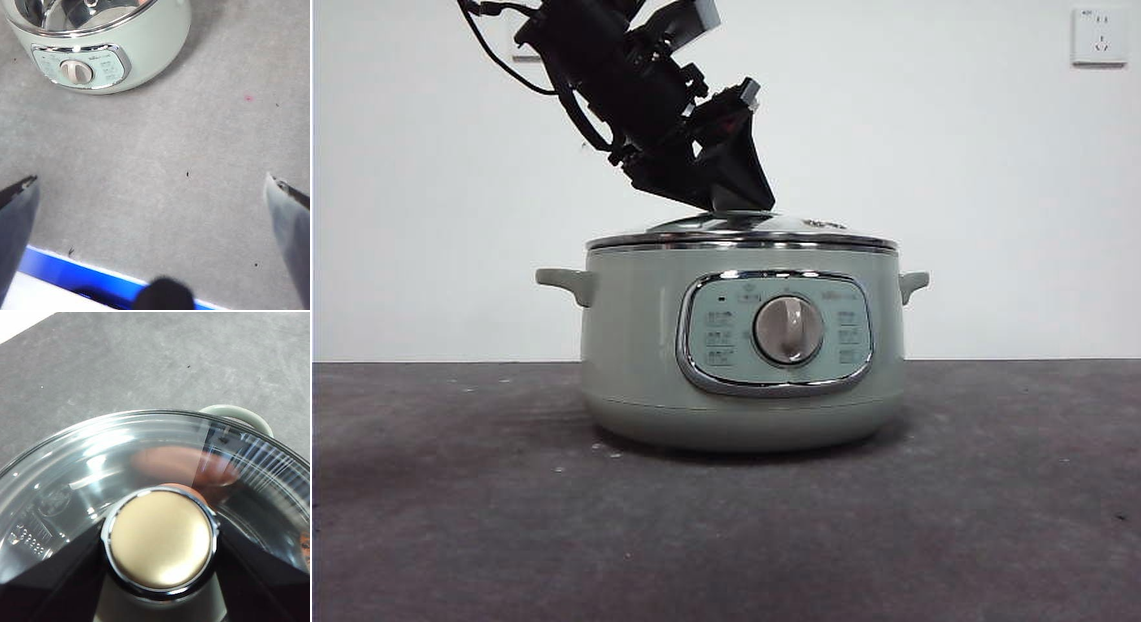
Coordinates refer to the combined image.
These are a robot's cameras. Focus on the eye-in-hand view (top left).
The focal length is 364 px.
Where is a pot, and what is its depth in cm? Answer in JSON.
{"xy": [112, 35], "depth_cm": 41.1}
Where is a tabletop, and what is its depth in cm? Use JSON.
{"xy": [258, 108], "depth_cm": 47.2}
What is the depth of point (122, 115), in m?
0.501
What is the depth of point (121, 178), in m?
0.454
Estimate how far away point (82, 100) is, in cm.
52.4
